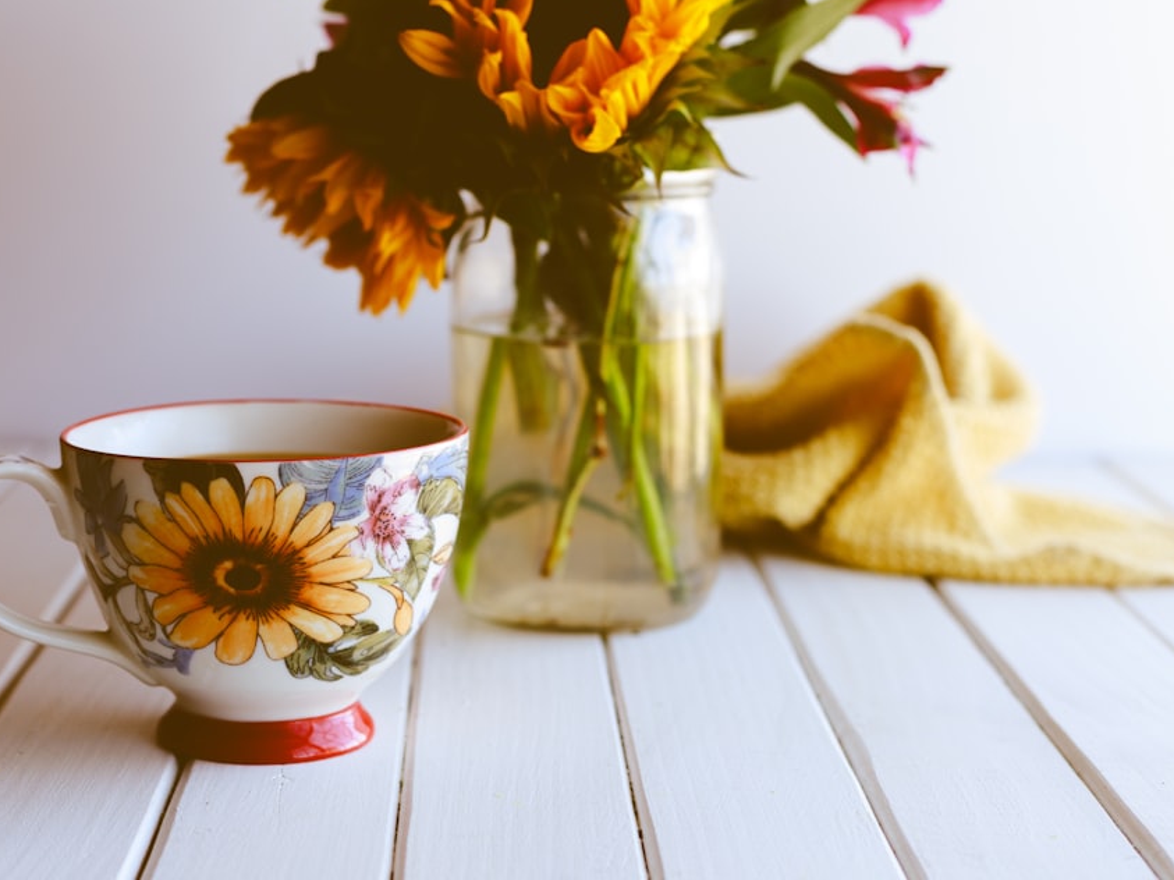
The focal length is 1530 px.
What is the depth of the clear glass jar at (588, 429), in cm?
61.7
